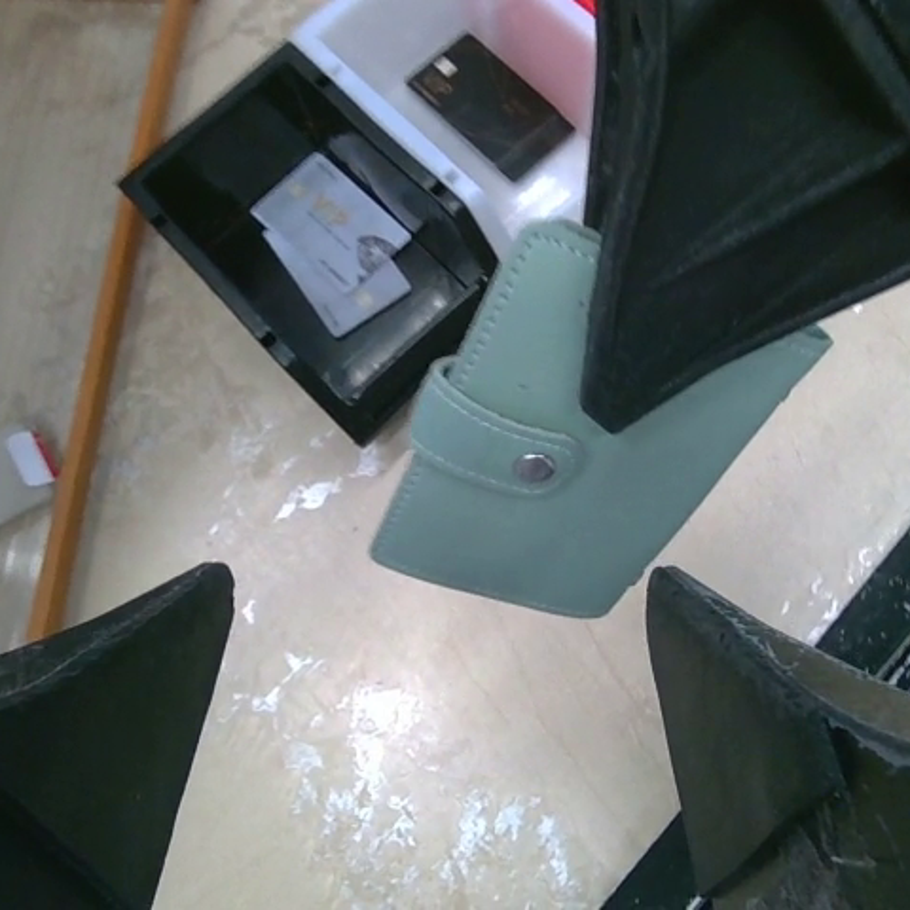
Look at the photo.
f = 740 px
Was the camera aimed too far left to have the black bin seen at [192, 205] centred?
Options: no | yes
no
If I flick the black bin seen at [192, 205] sideways toward whichever left-or-right border of the image is farthest, does it go right or left?
Options: left | right
right
